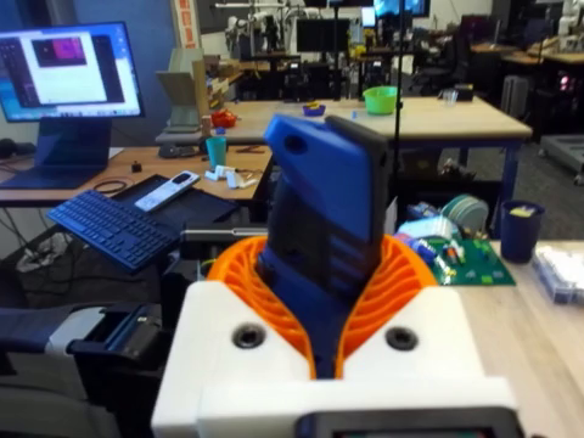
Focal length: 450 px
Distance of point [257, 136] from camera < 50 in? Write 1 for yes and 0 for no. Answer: 0
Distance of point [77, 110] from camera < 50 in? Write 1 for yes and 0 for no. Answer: 0
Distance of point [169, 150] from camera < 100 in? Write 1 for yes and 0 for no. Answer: 1
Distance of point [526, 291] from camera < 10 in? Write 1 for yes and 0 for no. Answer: 0
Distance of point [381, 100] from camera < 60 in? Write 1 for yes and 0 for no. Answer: 0
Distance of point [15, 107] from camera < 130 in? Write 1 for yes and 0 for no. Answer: 1
